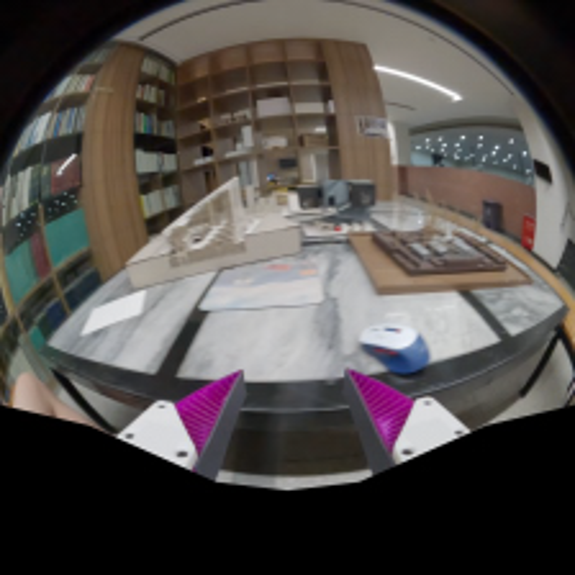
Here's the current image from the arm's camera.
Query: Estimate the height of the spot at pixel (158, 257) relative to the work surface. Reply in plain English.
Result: The spot at pixel (158, 257) is 7.8 cm above the work surface.
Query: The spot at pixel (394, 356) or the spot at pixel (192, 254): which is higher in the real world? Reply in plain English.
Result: Of the spot at pixel (394, 356) and the spot at pixel (192, 254), the spot at pixel (192, 254) is higher.
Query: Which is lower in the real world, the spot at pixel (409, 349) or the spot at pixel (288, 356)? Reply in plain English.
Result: The one that's lower is the spot at pixel (288, 356).
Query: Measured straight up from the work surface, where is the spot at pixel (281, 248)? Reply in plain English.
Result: Relative to the work surface, the height of the spot at pixel (281, 248) is 2.7 cm.
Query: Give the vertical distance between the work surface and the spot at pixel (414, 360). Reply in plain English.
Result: The spot at pixel (414, 360) is 2.2 cm above the work surface.
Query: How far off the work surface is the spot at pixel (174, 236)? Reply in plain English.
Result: Relative to the work surface, the height of the spot at pixel (174, 236) is 12.3 cm.
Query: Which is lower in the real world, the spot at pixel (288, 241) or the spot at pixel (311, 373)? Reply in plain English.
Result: Of the spot at pixel (288, 241) and the spot at pixel (311, 373), the spot at pixel (311, 373) is lower.
